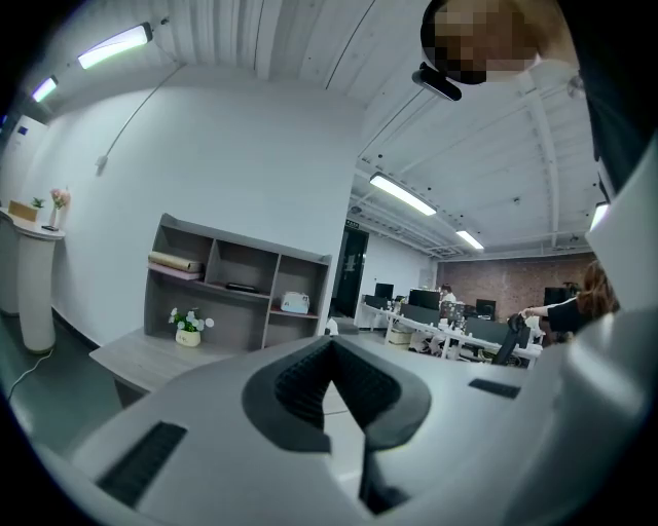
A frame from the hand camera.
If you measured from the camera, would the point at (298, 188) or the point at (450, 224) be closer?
the point at (298, 188)

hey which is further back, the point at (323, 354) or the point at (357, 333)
the point at (357, 333)

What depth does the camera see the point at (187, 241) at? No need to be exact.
62 centimeters

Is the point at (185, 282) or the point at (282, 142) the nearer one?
the point at (185, 282)

